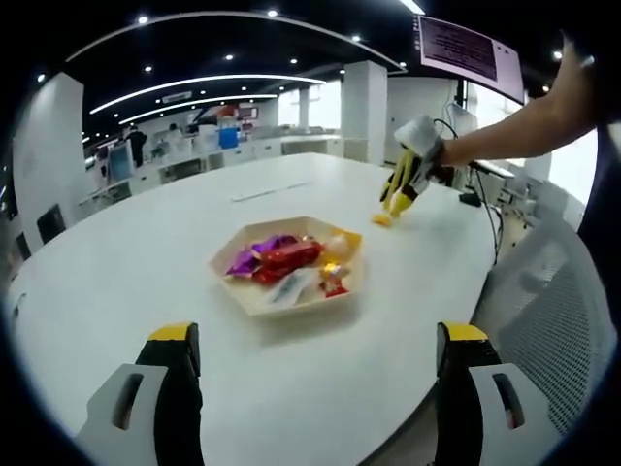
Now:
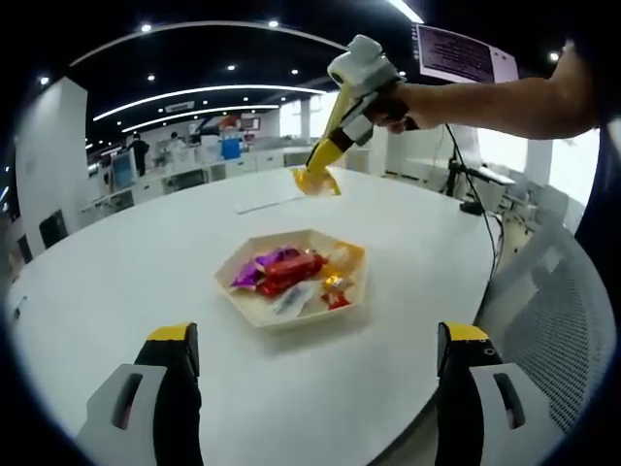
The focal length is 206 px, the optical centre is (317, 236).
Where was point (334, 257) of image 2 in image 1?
[331, 245]
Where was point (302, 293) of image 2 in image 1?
[299, 281]
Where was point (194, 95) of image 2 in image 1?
[191, 85]
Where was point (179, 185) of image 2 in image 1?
[175, 175]
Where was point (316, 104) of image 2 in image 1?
[315, 93]
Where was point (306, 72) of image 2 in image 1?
[305, 61]
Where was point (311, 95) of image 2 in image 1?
[311, 84]
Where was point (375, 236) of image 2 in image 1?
[373, 224]
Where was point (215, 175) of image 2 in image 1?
[213, 164]
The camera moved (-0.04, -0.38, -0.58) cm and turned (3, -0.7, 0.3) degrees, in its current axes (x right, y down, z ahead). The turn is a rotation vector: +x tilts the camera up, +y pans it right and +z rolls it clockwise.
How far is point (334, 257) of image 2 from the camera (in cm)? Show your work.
In image 1: (331, 245)
Lens distortion: small
With the camera's turn undone = (331, 245) rotated by (-3, 0.7, -0.3) degrees = (334, 256)
Shift in y = 256 − 257 = -1 px, too small to triangulate
Depth ≈ 29.8 cm
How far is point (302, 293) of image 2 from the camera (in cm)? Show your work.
In image 1: (299, 281)
Lens distortion: small
With the camera's turn undone = (299, 281) rotated by (-3, 0.7, -0.3) degrees = (302, 292)
Shift in y = 292 − 293 = -1 px, too small to triangulate
Depth ≈ 24.5 cm
